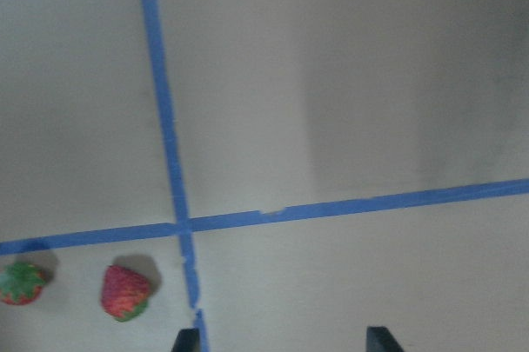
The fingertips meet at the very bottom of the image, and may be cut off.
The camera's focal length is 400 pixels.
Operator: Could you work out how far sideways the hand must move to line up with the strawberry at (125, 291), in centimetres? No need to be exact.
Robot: 10 centimetres to the left
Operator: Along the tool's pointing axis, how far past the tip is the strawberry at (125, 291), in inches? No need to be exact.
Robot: About 5 inches
